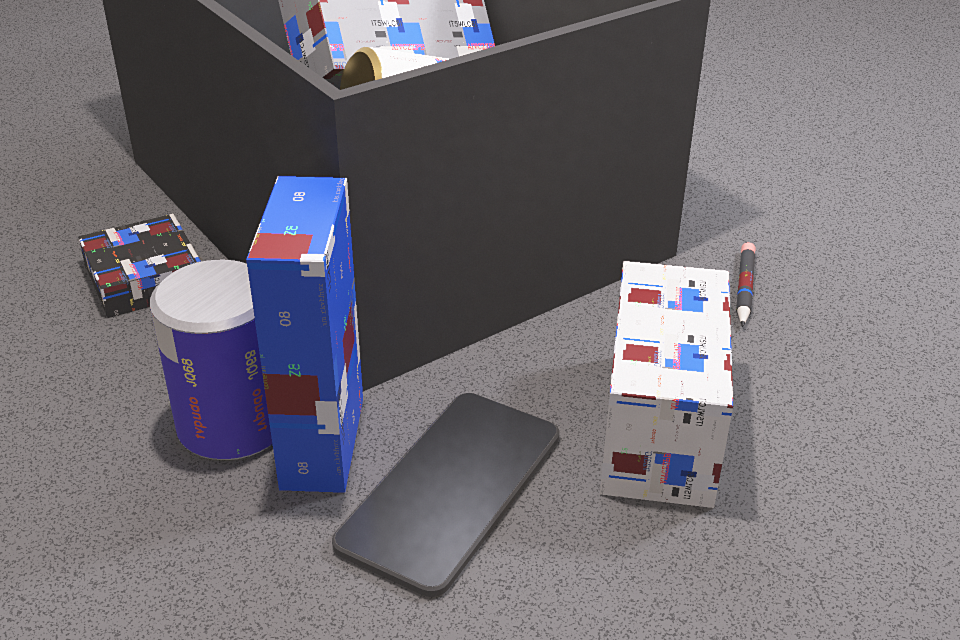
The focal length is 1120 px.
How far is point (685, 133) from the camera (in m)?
0.83
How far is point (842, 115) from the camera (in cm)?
111.1
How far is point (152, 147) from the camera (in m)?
0.96
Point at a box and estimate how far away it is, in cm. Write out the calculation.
Pixel: (134, 261)
Edges: (90, 277), (194, 251)
Size in pixels = √((194 − 90)² + (277 − 251)²) = 107 px
Physical size ≈ 7.8 cm
Distance = focal length × physical size ÷ size in pixels = 1120 × 7.8 ÷ 107 = 81.6 cm
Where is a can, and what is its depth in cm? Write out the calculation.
Pixel: (212, 359)
Edges: (195, 263), (223, 459)
Size in pixels = √((223 − 195)² + (459 − 263)²) = 198 px
Physical size ≈ 12.5 cm
Distance = focal length × physical size ÷ size in pixels = 1120 × 12.5 ÷ 198 = 70.7 cm
